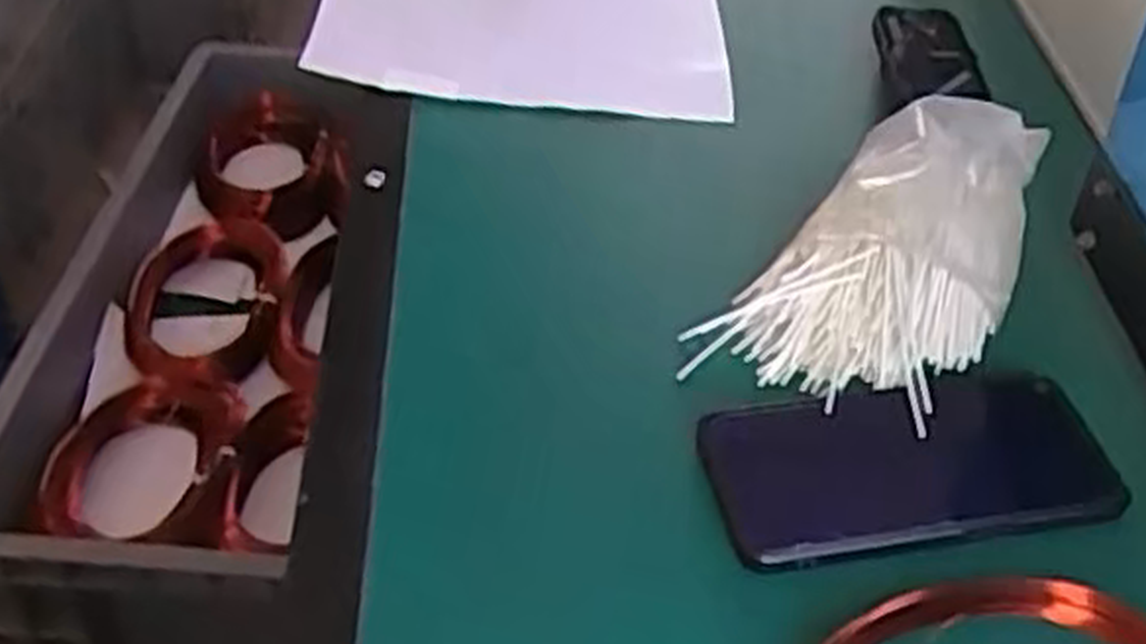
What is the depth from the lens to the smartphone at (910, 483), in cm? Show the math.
Edges: (713, 502), (1100, 442)
Real size across the line of sight: about 16.0 cm
Size in pixels = sqrt((1100 - 713)^2 + (502 - 442)^2) = 392 px
Focal length: about 1200 px
Distance = focal length * real size / size in pixels = 1200 * 16.0 / 392 = 49.0 cm
